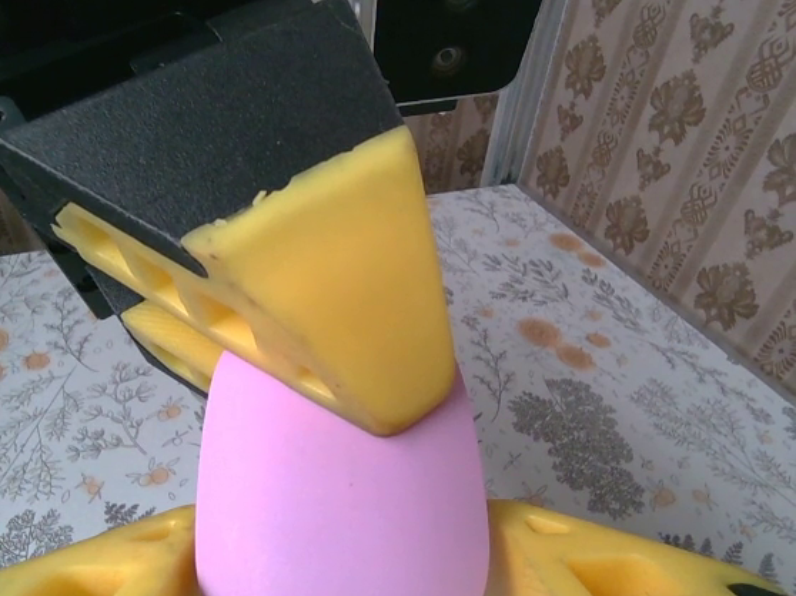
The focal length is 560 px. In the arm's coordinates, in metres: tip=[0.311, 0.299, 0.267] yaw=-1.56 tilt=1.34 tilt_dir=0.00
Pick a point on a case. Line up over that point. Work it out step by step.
Case: at (340, 502)
Going straight down, the gripper lands at: (350, 528)
Offset right in the picture ≈ -0.003 m
Offset up in the picture ≈ -0.009 m, after correcting for the viewing angle (in raw pixels, the point is above the landing spot)
Picture right, in the arm's axes = (cos(yaw), sin(yaw)) = (cos(-1.56), sin(-1.56)) = (0.011, -1.000)
Picture up, in the arm's axes = (-sin(yaw), cos(yaw)) = (1.000, 0.011)
Move = offset right · picture right + offset up · picture up = -0.003 · (0.011, -1.000) + (-0.009) · (1.000, 0.011) = (-0.009, 0.003) m
Goal = tip + move = (0.311, 0.299) + (-0.009, 0.003) = (0.302, 0.302) m
Distance to move = √((-0.009)² + 0.003²) = 0.009 m
Lined up before moving (within 0.02 m)? 0.009 < 0.02, so yes
